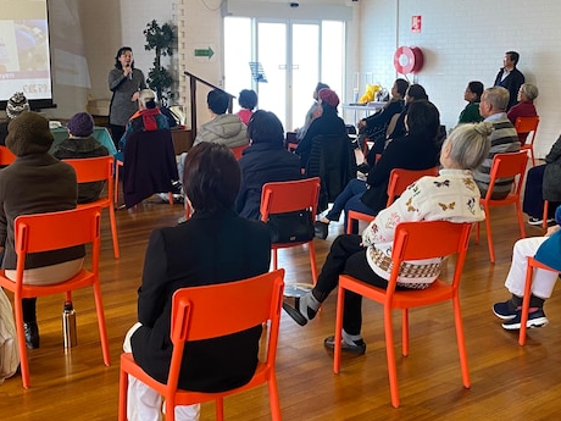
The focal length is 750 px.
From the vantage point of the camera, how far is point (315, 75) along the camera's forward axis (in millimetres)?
12175

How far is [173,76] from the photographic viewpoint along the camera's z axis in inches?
395

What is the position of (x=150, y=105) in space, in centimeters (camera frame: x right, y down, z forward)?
(-117, -95, 672)

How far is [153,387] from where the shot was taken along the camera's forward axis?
2.33 m

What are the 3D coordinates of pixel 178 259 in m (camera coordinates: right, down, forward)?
(-0.31, 0.15, 2.27)

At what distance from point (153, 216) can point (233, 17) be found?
4.90 m

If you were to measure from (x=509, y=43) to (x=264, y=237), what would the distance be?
882 cm

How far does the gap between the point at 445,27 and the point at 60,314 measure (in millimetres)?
8612

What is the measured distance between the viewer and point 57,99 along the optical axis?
11.8 m

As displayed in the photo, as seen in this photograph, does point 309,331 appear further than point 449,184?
Yes

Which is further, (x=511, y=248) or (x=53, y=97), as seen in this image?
(x=53, y=97)

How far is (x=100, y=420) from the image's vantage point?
9.79 ft

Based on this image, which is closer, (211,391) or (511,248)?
(211,391)

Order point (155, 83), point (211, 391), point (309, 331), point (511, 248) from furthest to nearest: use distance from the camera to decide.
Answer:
point (155, 83), point (511, 248), point (309, 331), point (211, 391)

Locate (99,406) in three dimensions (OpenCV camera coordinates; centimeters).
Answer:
(-74, 79, 309)

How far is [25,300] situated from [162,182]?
2746 millimetres

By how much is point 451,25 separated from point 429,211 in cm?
867

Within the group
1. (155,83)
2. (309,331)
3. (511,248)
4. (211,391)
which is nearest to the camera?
(211,391)

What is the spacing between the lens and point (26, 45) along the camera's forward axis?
10.0 meters

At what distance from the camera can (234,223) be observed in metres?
2.40

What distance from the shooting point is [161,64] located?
1016 cm

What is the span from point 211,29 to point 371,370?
7.68 meters

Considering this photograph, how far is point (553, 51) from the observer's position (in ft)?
32.2
